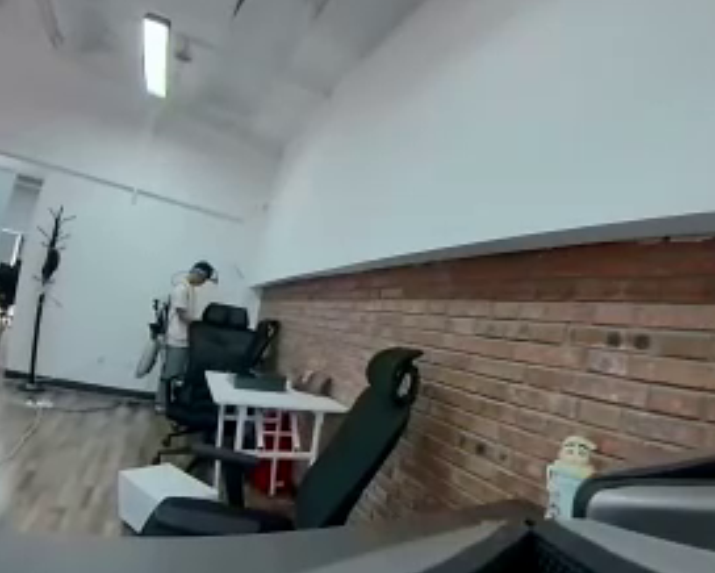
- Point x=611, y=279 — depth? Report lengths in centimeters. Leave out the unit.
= 78.6
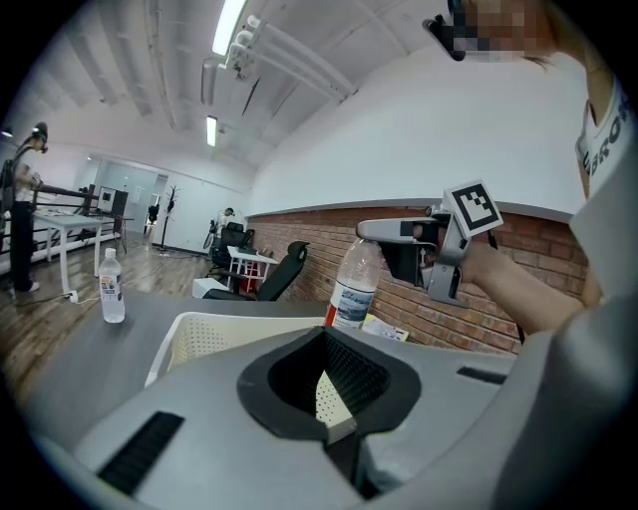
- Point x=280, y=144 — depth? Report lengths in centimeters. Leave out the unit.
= 285.3
